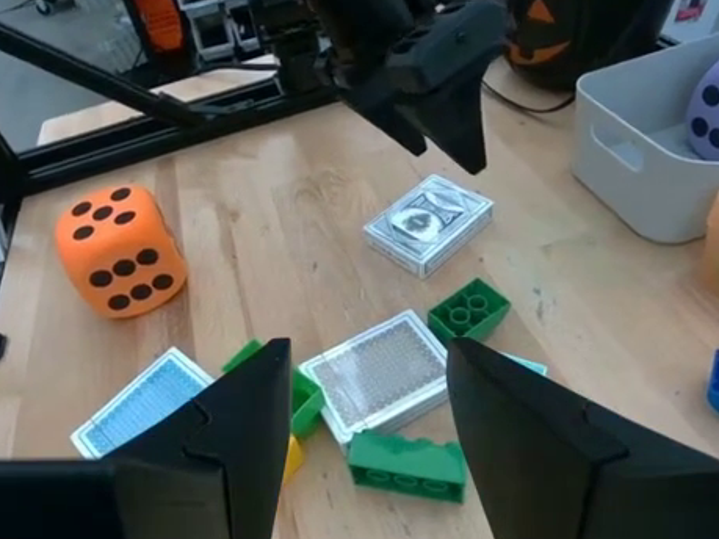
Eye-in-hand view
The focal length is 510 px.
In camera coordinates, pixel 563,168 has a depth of 47 cm.
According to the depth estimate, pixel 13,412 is 36 cm from the camera.
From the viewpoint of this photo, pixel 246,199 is 50 cm away.
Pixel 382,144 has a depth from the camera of 53 cm.
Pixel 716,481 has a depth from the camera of 4 cm.
